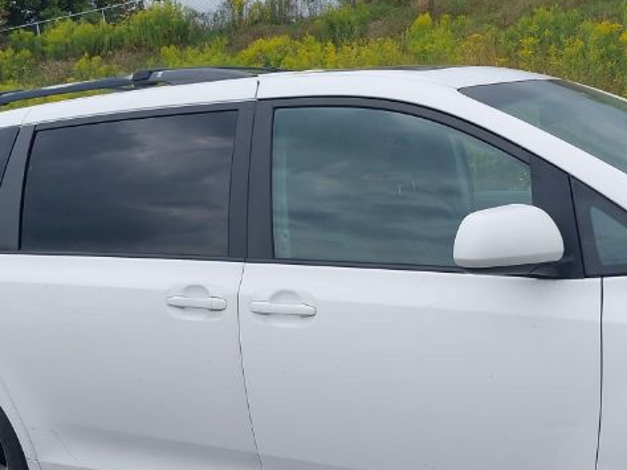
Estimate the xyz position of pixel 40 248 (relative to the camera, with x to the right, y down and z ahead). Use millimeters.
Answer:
(-1112, 56, 4008)

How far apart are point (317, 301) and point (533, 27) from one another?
906cm

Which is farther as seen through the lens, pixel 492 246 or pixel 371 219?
pixel 371 219

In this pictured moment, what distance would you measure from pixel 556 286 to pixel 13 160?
8.14 ft

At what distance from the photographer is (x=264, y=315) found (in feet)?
10.8

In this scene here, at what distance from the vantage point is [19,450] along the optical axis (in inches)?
164

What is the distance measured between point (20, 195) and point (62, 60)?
57.8ft

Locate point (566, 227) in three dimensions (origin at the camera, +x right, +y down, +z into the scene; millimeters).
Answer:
(748, -23, 2849)

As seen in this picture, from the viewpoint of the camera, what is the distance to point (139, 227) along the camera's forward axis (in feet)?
12.3

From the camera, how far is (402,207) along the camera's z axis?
322 cm

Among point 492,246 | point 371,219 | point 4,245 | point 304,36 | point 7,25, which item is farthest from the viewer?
point 7,25

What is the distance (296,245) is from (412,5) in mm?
14744

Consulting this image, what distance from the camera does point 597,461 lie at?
109 inches

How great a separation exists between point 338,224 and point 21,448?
1834 millimetres

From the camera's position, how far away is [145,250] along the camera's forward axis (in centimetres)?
369

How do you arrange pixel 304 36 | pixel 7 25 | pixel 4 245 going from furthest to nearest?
pixel 7 25 > pixel 304 36 > pixel 4 245

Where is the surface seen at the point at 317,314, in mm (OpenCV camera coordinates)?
(14, 262, 3187)

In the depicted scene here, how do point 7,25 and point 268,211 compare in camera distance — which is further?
point 7,25

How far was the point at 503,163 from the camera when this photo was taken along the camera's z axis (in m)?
3.06

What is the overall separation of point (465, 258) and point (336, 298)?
566 mm

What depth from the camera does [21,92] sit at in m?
4.55

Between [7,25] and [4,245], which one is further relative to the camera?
[7,25]

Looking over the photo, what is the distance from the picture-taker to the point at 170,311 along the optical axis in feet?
11.5
